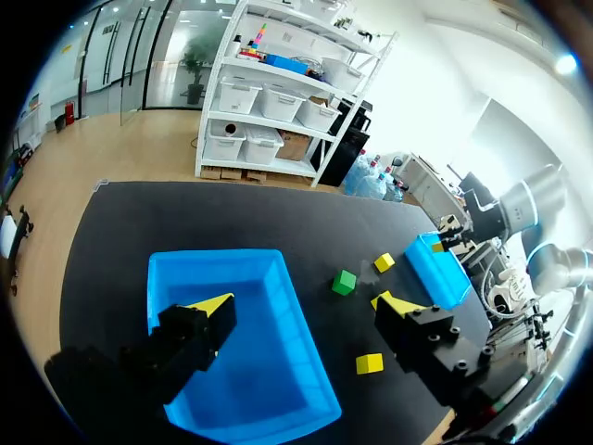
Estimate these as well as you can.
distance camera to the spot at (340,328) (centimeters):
28.4
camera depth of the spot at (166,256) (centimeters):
18.0
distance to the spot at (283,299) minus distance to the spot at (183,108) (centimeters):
-184.6
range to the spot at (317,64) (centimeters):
115.3
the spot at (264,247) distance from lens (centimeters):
33.2
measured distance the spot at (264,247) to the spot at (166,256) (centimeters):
17.6
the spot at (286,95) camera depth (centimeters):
115.6
